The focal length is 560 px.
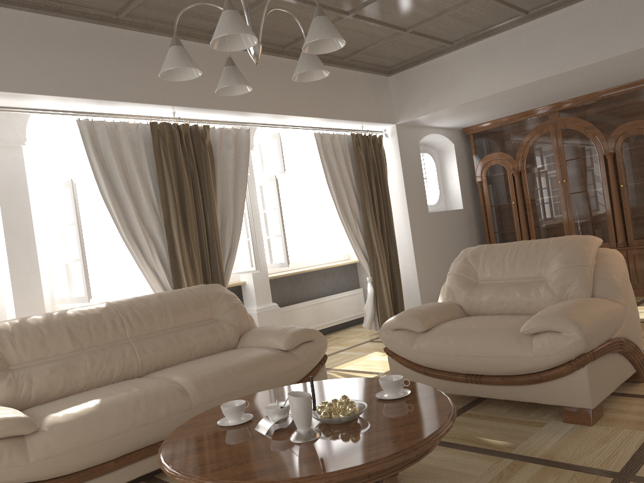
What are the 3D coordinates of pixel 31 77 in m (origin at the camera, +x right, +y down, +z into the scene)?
(-1.90, -1.07, 3.65)

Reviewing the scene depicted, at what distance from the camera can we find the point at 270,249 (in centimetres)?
579

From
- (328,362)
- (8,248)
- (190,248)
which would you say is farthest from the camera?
(328,362)

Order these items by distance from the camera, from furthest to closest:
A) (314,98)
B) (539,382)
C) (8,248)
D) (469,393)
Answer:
(314,98), (8,248), (469,393), (539,382)

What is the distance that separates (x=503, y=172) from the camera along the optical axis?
7099 millimetres

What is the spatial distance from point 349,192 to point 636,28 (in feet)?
9.75

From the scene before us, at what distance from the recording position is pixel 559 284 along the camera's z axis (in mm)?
3286

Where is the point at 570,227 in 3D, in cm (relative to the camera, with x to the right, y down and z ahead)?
(293, -17, 658)

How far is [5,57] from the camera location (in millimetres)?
3549

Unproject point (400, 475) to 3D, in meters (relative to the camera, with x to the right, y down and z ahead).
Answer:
(0.35, 1.04, 2.48)

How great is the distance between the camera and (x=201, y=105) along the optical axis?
457 centimetres

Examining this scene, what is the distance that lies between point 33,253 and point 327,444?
3077 millimetres

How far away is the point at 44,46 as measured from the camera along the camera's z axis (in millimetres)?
3728

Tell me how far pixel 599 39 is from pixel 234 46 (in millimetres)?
4066

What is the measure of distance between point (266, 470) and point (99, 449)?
1153 mm

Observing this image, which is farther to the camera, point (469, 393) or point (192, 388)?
point (469, 393)

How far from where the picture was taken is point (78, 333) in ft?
10.3

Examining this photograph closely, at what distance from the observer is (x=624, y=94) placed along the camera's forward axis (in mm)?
6047

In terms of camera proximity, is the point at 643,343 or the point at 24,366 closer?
the point at 24,366

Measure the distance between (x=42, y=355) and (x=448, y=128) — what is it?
5672 millimetres

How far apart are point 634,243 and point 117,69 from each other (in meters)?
5.47

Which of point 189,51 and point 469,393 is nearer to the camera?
point 469,393

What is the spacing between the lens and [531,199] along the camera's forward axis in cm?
688
